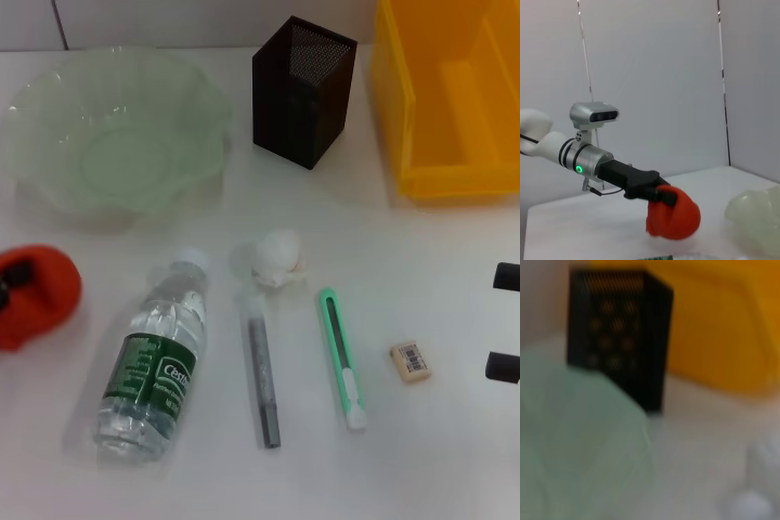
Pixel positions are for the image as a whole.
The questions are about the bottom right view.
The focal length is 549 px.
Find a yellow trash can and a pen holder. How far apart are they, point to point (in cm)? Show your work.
Yellow trash can: pixel (732, 316), depth ≈ 49.5 cm
Pen holder: pixel (617, 333), depth ≈ 44.3 cm
Offset across the image ≈ 10.8 cm
Depth offset = 49.5 − 44.3 = 5.2 cm
Total distance = √(offset across the image² + depth offset²) = √(10.8² + 5.2²) = 12.0 cm
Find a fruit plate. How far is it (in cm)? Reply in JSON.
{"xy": [588, 406], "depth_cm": 39.3}
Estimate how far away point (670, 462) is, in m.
0.41
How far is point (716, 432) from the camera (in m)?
0.46
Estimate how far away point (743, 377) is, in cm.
50.5
